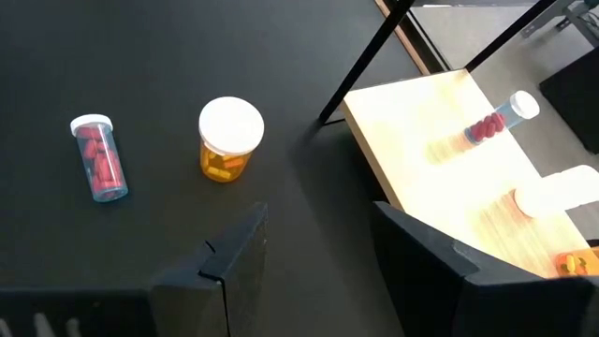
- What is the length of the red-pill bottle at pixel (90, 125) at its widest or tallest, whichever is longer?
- 0.065 m.
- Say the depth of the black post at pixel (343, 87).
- 0.275 m.
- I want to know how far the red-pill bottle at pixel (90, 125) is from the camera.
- 0.223 m.
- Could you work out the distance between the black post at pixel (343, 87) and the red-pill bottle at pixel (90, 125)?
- 0.205 m.
